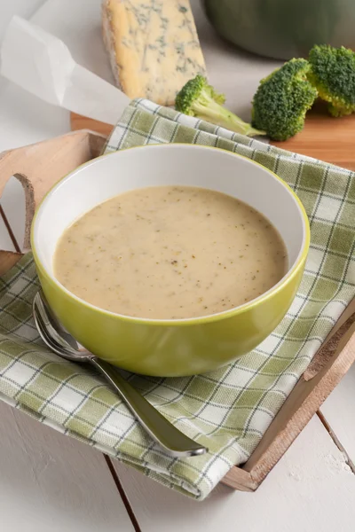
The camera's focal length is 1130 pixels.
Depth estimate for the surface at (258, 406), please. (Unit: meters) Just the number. 0.600
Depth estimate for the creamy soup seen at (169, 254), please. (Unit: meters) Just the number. 0.616
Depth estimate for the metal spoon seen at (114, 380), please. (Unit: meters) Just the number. 0.599
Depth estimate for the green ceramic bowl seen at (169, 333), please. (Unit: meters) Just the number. 0.561
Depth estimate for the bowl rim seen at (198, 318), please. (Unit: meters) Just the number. 0.557
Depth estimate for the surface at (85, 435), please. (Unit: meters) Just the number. 0.570
